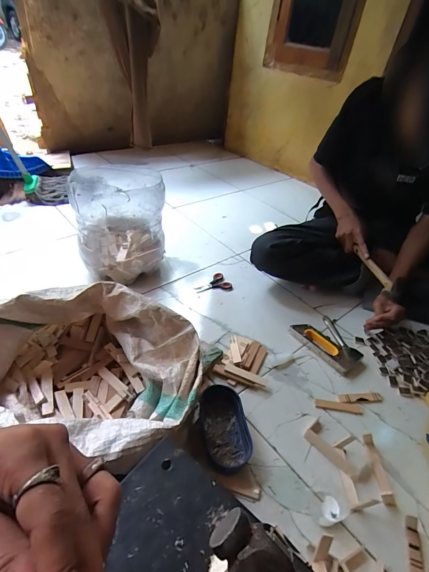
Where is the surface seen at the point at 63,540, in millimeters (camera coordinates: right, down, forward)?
(-73, 124, 151)

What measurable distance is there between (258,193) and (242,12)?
91.6cm

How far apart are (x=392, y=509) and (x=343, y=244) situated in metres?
0.617

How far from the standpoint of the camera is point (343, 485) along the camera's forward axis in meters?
0.541

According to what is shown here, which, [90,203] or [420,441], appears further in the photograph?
[90,203]

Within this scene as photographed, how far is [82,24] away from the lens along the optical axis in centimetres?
115.7

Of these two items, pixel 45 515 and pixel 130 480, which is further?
pixel 130 480

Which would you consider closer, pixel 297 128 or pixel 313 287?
pixel 313 287

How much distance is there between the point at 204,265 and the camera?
1049mm

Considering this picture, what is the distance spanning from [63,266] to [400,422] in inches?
39.51

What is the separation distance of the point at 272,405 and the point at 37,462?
21.80 inches

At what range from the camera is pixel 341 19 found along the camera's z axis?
3.973ft

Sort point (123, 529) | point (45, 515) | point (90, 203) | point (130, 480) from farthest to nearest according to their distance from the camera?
point (90, 203), point (130, 480), point (123, 529), point (45, 515)

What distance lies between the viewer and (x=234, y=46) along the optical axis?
1653mm

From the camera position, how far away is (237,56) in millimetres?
1595

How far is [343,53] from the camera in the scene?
49.76 inches

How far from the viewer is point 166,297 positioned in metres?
0.893

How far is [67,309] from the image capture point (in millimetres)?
622

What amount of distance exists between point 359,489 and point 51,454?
1.843 feet

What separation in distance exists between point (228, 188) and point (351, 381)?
40.48 inches

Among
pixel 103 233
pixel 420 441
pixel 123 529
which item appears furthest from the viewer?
pixel 103 233

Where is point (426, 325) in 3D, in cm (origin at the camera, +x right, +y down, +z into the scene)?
(58.6, 11.0, 85.9)

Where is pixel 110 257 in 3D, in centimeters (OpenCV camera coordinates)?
(-28.3, -7.7, 84.7)
